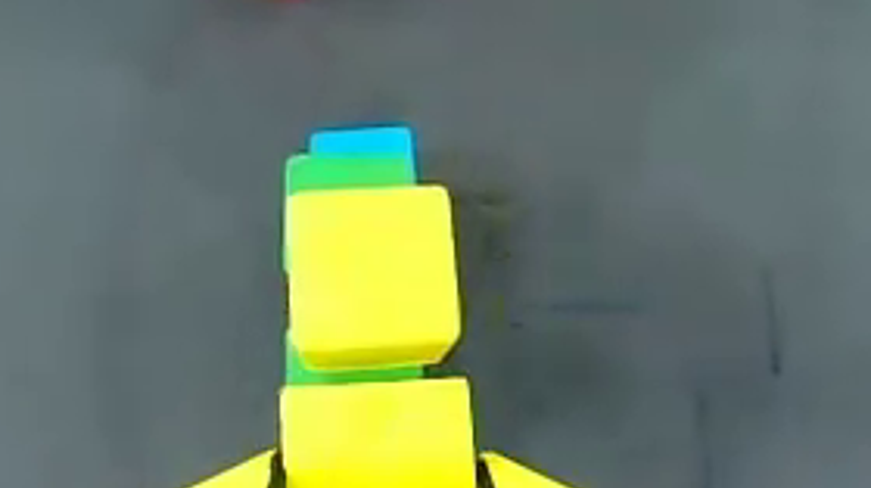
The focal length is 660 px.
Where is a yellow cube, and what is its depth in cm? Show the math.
Location: (374, 299)
Endpoints: (292, 281), (456, 276)
Apparent size = √((456 − 292)² + (281 − 276)²) = 164 px
Physical size ≈ 2.9 cm
Distance = focal length × physical size ÷ apparent size = 660 × 2.9 ÷ 164 = 11.7 cm
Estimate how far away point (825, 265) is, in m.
0.22
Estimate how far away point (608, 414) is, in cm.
19.5
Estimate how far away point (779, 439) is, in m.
0.19
